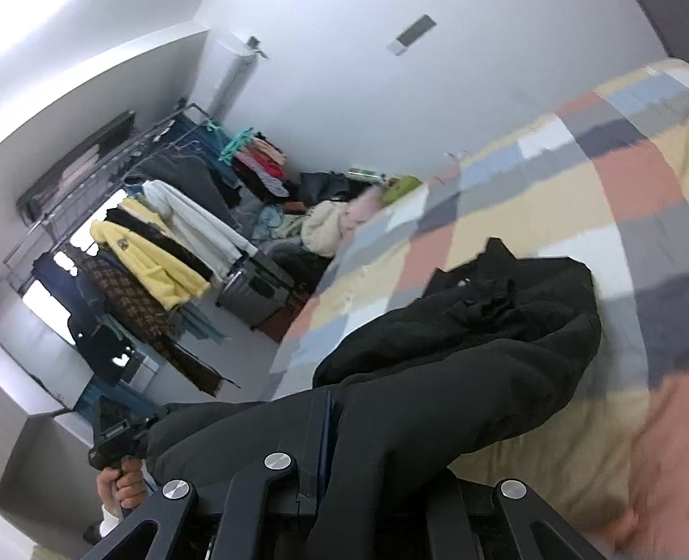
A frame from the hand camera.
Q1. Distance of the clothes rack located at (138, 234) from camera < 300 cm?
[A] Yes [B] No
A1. [A] Yes

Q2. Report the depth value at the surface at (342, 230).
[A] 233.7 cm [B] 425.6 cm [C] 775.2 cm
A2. [A] 233.7 cm

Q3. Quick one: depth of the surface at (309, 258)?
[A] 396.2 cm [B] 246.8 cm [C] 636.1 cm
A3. [B] 246.8 cm

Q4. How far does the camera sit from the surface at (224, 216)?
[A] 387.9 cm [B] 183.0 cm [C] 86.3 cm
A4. [B] 183.0 cm

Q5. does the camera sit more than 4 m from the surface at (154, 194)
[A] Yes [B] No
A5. [B] No

